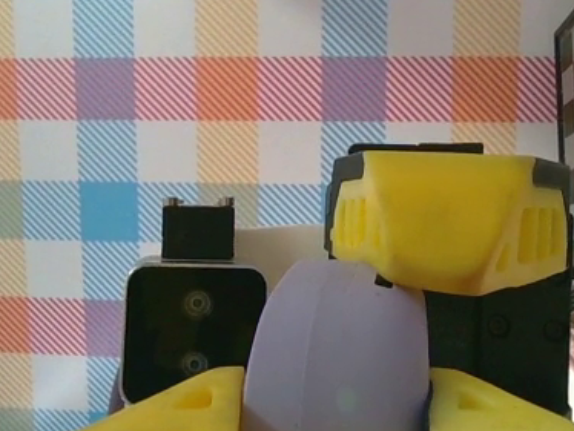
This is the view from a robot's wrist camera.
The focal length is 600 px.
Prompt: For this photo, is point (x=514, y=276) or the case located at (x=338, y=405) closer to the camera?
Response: the case located at (x=338, y=405)

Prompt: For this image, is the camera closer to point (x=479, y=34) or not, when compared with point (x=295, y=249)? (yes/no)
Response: no

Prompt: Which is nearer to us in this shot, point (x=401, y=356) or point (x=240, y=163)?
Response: point (x=401, y=356)

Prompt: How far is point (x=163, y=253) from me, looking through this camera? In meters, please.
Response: 0.189 m

